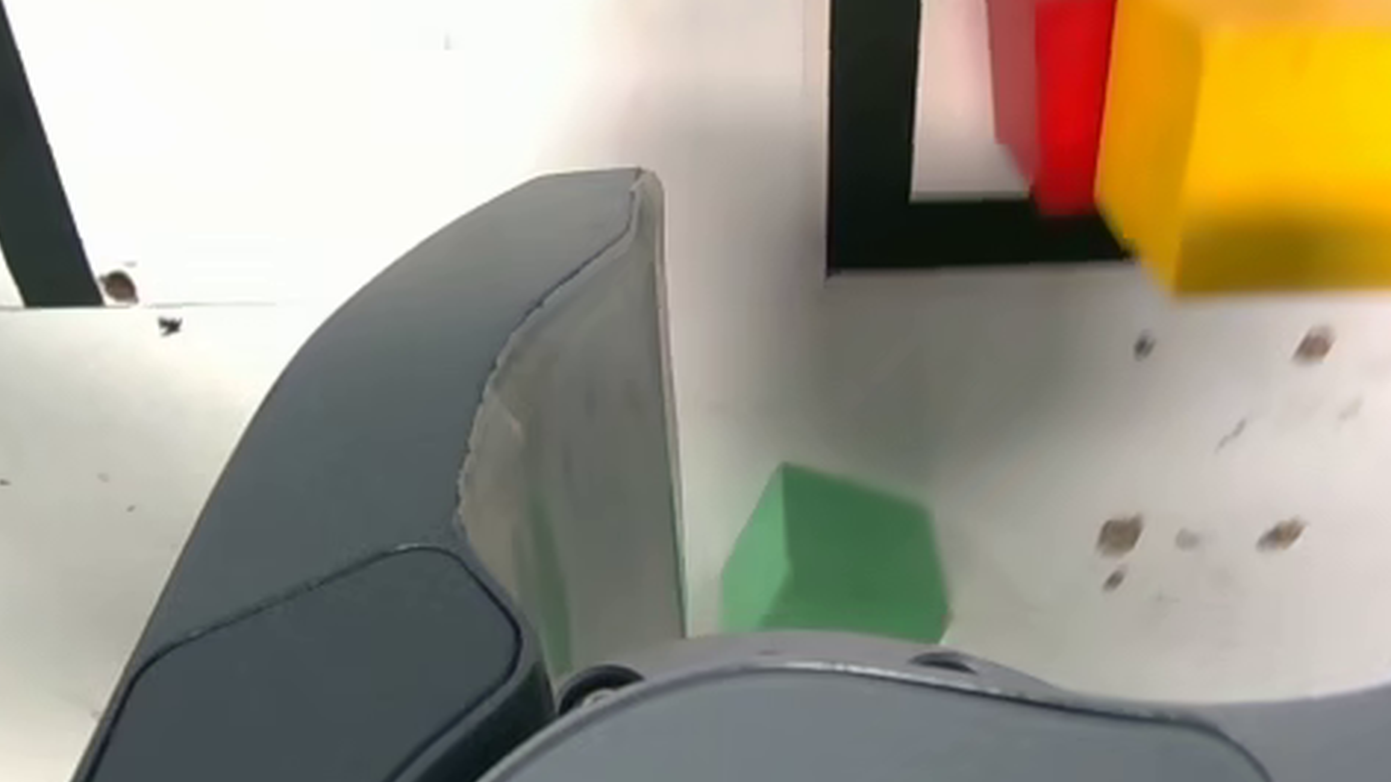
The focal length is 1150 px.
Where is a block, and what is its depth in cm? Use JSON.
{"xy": [833, 551], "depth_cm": 27.0}
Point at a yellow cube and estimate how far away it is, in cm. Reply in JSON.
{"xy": [1304, 107], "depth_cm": 15.4}
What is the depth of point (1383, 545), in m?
0.287
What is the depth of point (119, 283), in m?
0.268
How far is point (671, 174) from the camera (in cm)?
24.9
